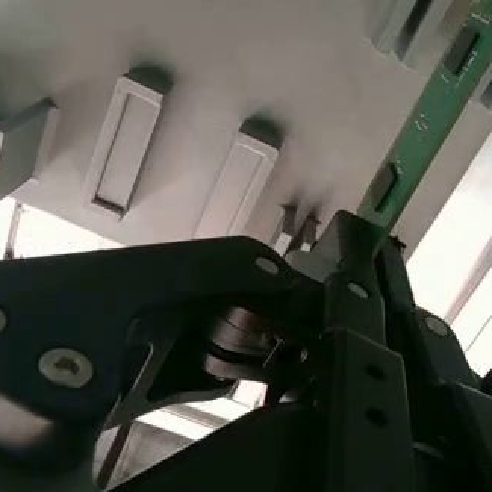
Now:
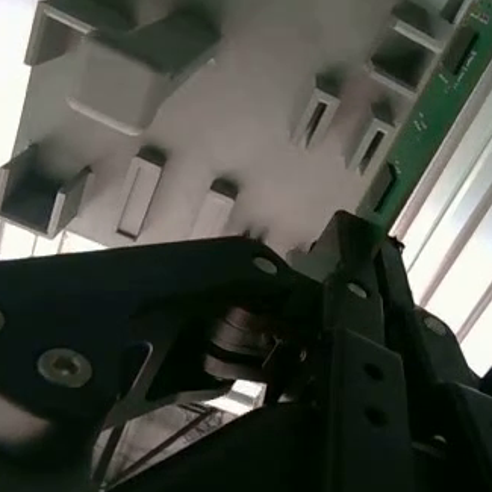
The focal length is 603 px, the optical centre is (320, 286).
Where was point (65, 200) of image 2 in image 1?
[5, 143]
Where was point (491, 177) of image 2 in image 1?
out of view
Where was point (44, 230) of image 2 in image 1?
out of view
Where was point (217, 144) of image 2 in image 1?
[252, 59]
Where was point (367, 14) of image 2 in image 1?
out of view
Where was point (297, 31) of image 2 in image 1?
out of view
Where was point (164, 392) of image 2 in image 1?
on the gripper
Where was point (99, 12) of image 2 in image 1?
out of view
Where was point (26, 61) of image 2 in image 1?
out of view
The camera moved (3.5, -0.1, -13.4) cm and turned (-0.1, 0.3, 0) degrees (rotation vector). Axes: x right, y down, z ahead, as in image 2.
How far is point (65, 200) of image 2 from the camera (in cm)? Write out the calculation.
Same point in image 1: (5, 143)
Lens distortion: small
Without the rotation = (5, 143) rotated by (0.1, -0.3, 0) degrees = (1, 141)
Shift in x = 1 - 65 = -64 px
Pixels from centre = 1 - 320 = -319 px
Depth = (focal length * move right - pixels from centre * move ahead) / shift = (603 * 3.5 - (-319) * (-13.4)) / (-64) = (2110.5 - 4274.6) / (-64) = -2164.1 / (-64) = 33.8 cm
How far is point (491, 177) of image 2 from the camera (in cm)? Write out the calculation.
Same point in image 1: out of view, so can't triangulate
Depth: about 37.5 cm
